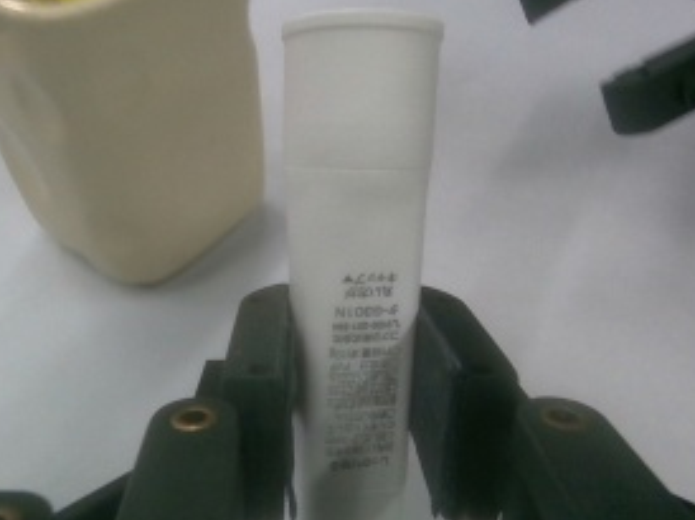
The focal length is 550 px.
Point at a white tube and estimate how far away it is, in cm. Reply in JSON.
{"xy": [363, 54], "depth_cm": 7.7}
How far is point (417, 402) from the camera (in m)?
0.093
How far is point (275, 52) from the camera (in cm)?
34.8
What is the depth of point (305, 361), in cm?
9.2
